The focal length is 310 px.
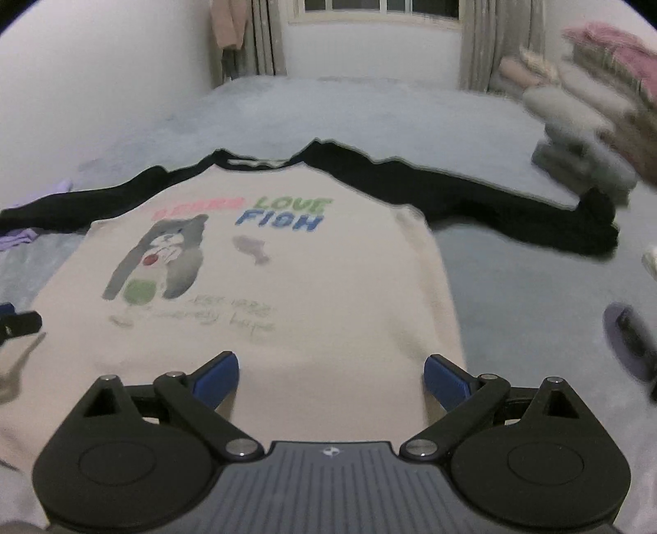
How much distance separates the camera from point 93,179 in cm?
42.6

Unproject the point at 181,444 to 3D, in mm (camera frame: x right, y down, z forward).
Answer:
(-31, 33, 52)

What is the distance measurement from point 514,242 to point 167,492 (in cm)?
31.4

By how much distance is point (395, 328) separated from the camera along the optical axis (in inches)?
7.02

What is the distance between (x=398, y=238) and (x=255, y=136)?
0.392 m

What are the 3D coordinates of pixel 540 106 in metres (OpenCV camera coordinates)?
(0.811, -0.690, 0.816)

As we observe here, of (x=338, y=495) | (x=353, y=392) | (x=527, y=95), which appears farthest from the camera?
(x=527, y=95)

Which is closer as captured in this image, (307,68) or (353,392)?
(353,392)

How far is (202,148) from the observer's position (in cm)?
47.2

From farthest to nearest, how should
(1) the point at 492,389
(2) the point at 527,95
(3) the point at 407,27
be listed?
(3) the point at 407,27
(2) the point at 527,95
(1) the point at 492,389

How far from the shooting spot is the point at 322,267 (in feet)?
0.738

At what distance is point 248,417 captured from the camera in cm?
14.1

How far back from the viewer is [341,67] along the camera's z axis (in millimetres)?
1970

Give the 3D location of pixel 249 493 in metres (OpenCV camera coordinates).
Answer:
(-0.014, 0.036, 0.042)

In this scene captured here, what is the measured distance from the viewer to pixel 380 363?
0.534ft

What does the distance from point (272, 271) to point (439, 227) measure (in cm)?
15.9

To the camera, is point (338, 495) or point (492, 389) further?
point (492, 389)

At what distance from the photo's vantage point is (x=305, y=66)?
78.27 inches

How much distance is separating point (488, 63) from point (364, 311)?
2.505 m

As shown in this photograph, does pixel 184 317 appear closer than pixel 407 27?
Yes

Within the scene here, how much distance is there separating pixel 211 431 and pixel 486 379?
0.279ft

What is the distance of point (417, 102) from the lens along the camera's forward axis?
75.8cm

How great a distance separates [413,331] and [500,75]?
2.398m
